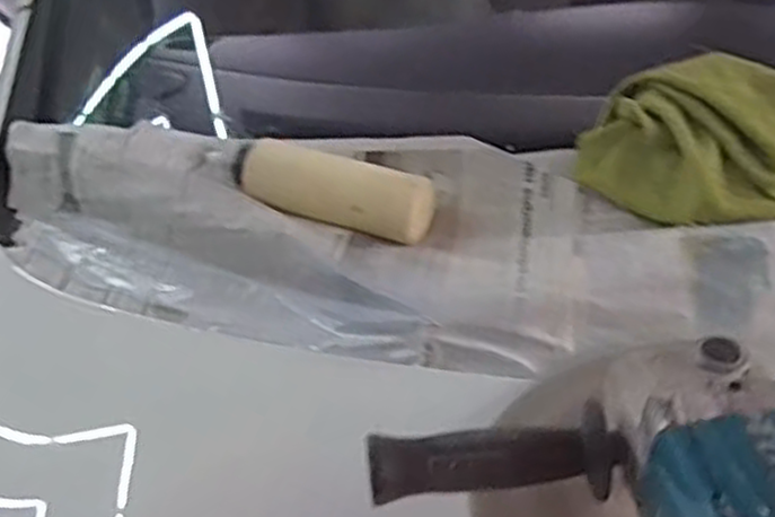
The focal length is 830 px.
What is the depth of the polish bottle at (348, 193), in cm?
65.9
